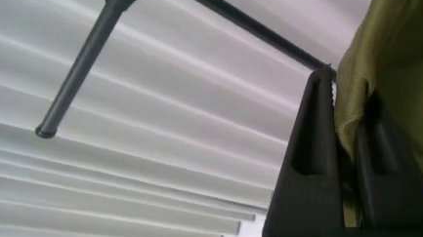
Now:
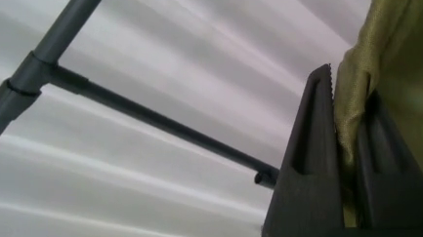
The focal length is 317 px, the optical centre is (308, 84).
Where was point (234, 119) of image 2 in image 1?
[317, 31]
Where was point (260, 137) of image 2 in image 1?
[340, 52]
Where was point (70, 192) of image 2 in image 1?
[172, 81]
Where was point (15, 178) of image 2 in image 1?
[130, 63]
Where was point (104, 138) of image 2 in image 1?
[197, 36]
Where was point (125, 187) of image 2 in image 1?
[215, 83]
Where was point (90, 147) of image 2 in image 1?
[186, 44]
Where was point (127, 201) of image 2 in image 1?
[216, 95]
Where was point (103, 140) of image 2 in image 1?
[196, 39]
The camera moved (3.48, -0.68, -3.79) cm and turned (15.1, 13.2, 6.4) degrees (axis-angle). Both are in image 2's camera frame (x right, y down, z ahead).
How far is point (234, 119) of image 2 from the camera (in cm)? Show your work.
Match in image 1: (317, 31)
Lens distortion: small
Without the rotation = (317, 31) rotated by (-15.1, -13.2, -6.4) degrees = (242, 119)
Parallax in x = 242 - 234 = 8 px, too small to triangulate
Depth by eye ≈ 123.3 cm
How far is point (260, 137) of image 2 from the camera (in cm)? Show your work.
Match in image 1: (340, 52)
Lens distortion: small
Without the rotation = (340, 52) rotated by (-15.1, -13.2, -6.4) degrees = (267, 137)
Parallax in x = 267 - 260 = 7 px, too small to triangulate
Depth by eye ≈ 131.9 cm
